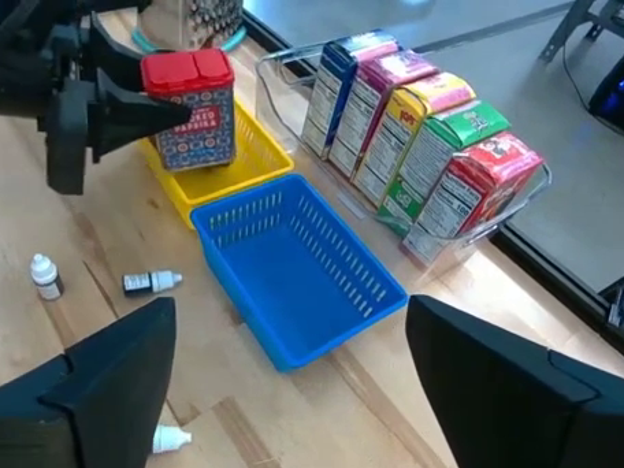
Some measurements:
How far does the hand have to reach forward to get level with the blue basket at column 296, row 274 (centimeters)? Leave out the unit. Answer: 27.3
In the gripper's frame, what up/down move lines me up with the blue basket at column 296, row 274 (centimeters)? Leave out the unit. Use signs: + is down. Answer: 11.1
